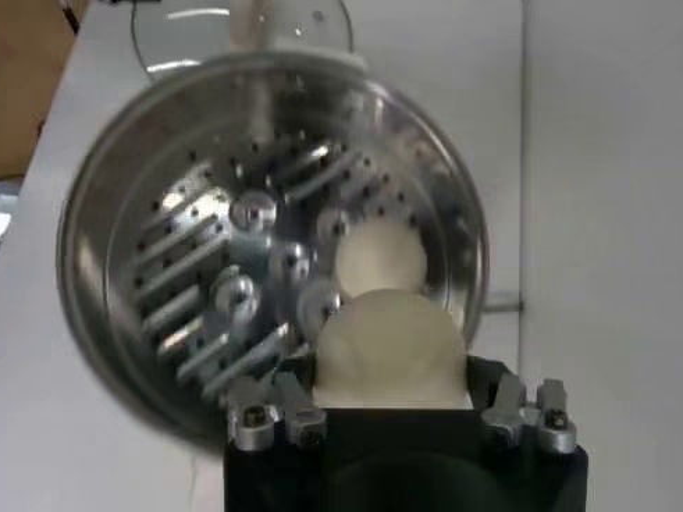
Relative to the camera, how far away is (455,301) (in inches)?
13.78

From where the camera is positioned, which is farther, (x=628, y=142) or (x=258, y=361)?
(x=628, y=142)

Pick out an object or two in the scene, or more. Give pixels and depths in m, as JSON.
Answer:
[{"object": "pot", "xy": [182, 265], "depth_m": 0.375}]

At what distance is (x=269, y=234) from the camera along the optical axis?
39.2cm

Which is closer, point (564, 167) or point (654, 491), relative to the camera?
point (654, 491)

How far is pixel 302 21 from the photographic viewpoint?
63.9cm

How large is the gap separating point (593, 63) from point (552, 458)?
52.6 cm

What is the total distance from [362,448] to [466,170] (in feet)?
0.86

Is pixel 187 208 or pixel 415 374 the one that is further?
pixel 187 208

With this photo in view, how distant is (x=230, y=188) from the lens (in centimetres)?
39.9

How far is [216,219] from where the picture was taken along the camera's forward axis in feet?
1.28

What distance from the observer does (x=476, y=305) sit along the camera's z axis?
33.2 centimetres

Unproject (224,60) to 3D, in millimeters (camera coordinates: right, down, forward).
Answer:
(-89, -149, 358)

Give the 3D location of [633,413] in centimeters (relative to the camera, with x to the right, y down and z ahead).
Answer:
(24.7, 13.3, 37.2)

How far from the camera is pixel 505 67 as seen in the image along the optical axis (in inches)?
26.66

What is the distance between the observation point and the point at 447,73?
657 millimetres

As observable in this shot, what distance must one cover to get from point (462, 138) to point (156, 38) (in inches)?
16.61

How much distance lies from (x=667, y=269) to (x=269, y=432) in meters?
0.36
